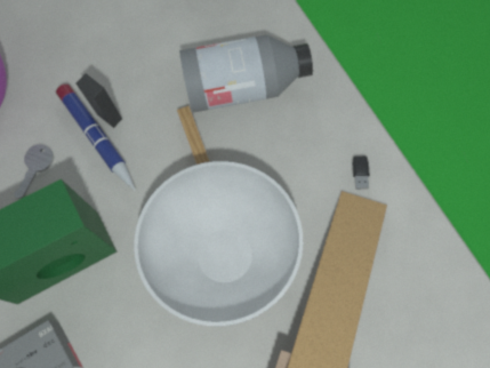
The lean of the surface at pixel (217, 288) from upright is 54°.
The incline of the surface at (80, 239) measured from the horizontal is 90°.
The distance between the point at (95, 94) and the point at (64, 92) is 7.2 cm.
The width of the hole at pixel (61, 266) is 4.1 cm.
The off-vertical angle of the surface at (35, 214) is 90°.
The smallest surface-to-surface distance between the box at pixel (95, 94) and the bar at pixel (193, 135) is 5.4 cm.
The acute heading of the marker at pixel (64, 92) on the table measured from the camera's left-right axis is 54°.
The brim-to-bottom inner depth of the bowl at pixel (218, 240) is 5.9 cm.
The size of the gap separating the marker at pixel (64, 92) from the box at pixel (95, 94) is 0.4 cm.
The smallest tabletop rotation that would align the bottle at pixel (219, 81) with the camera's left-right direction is 11°.
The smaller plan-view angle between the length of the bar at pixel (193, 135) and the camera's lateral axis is 70°.
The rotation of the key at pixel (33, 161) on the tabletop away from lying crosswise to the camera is 58°.
